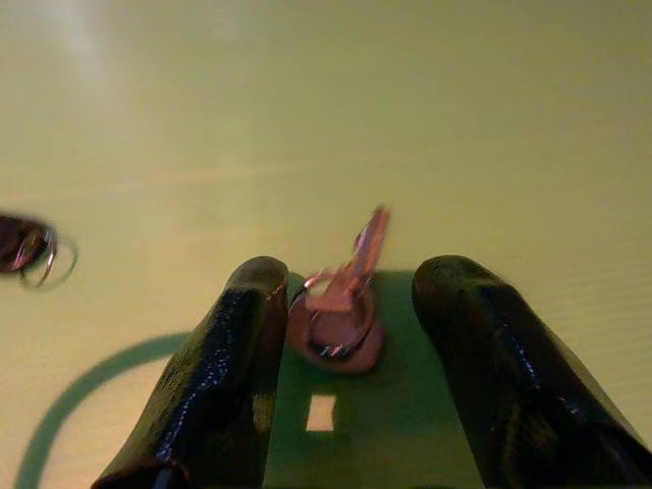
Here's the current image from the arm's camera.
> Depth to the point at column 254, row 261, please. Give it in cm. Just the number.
10.8
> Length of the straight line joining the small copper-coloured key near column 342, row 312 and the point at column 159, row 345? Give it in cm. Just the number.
5.1
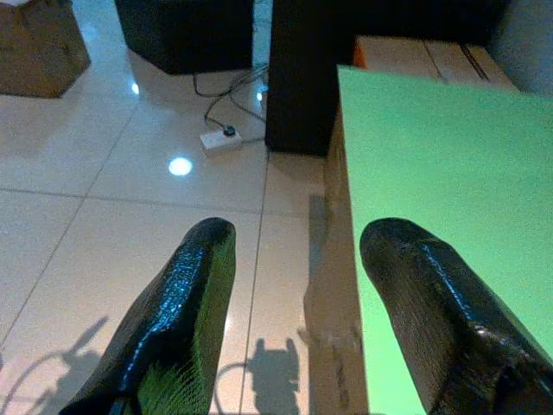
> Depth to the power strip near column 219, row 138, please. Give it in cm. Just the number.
110.5
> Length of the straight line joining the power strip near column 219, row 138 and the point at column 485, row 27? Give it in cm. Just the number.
75.7
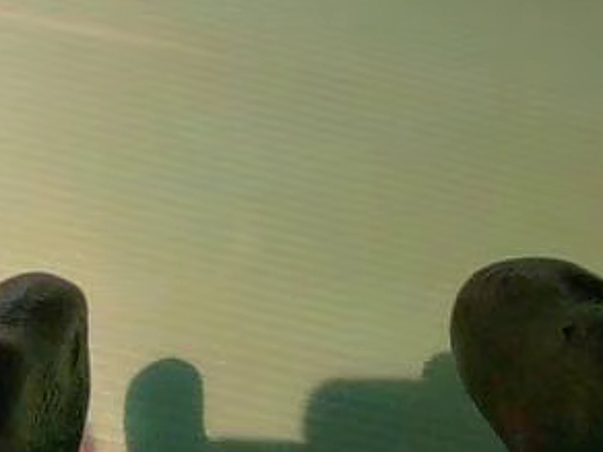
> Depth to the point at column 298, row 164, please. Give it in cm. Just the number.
18.7
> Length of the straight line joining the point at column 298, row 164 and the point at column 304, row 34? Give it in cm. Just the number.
3.8
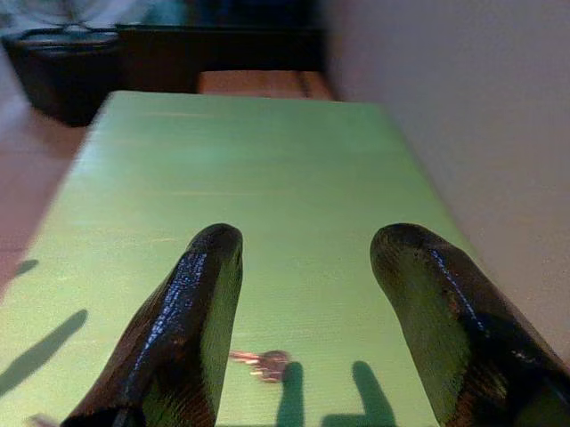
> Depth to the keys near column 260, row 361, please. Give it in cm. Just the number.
29.2
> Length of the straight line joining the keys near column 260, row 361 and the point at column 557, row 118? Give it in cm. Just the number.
31.1
